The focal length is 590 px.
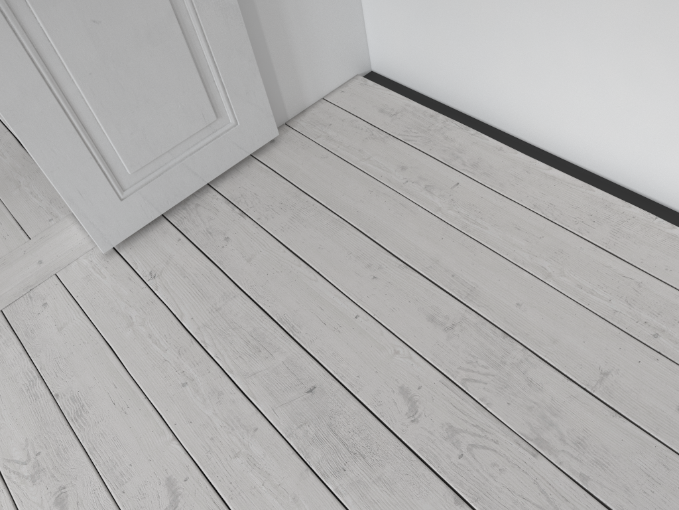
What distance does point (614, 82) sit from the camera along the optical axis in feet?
4.68

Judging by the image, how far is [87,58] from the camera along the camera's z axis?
1.41m

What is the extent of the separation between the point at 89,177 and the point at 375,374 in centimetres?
92

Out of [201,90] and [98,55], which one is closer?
[98,55]

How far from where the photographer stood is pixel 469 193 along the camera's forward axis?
165cm

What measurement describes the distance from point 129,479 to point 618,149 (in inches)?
56.4

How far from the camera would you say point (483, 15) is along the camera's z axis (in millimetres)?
1609

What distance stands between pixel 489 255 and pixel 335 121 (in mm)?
759

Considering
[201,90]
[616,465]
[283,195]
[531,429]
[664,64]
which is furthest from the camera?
[283,195]

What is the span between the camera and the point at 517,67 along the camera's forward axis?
163cm

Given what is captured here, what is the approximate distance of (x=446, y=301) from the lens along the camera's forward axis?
4.70 feet

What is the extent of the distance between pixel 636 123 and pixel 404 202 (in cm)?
61

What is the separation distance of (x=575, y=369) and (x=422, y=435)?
0.36 m

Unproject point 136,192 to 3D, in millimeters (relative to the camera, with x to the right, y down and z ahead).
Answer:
(-582, -173, 1683)

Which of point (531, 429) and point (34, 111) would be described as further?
point (34, 111)

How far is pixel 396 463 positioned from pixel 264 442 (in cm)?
29

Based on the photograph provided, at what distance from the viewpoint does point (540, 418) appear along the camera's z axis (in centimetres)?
121

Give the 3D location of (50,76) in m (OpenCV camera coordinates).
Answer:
(-0.68, -0.41, 1.38)

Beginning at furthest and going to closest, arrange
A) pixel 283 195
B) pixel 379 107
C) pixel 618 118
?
pixel 379 107, pixel 283 195, pixel 618 118

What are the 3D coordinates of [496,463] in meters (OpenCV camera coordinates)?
(0.31, 0.42, 1.16)

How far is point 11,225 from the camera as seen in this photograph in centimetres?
191

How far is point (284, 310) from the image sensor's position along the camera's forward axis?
4.93ft

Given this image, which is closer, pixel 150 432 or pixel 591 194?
pixel 150 432
